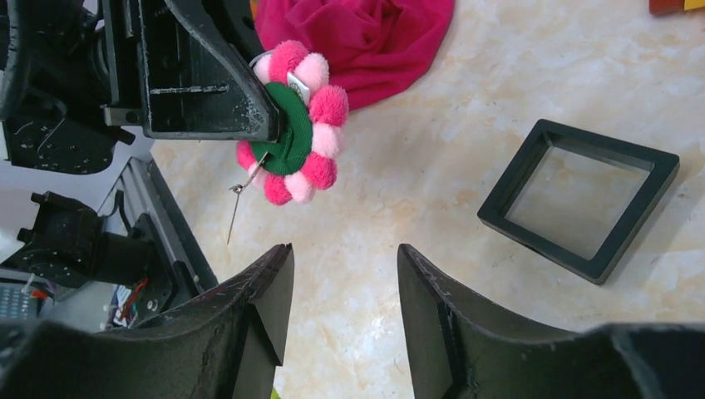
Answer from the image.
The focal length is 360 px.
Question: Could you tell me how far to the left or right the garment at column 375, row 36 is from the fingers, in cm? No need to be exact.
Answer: 2 cm right

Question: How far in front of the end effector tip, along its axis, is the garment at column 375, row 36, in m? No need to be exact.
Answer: About 0.21 m

